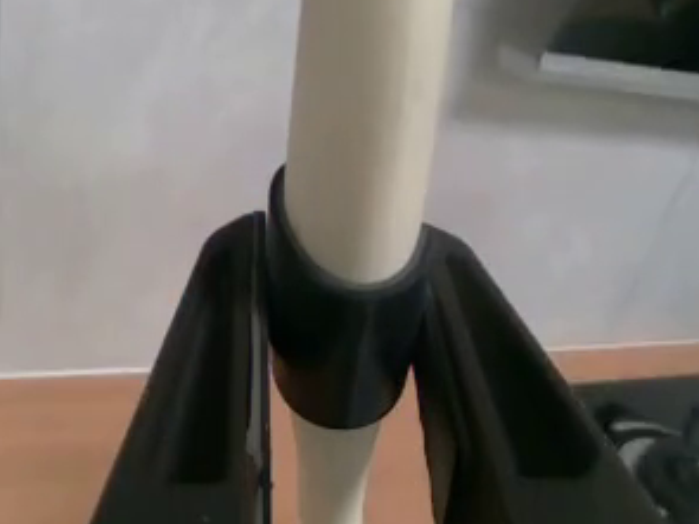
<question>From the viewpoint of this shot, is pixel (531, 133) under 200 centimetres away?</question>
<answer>yes</answer>
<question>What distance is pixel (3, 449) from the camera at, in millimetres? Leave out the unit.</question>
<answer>610</answer>
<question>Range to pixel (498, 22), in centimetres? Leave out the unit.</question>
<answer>76.2</answer>
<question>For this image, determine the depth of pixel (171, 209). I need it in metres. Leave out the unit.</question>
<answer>0.705</answer>
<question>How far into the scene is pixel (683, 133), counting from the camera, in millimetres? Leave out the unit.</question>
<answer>927</answer>
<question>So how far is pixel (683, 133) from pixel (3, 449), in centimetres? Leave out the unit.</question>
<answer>80.5</answer>
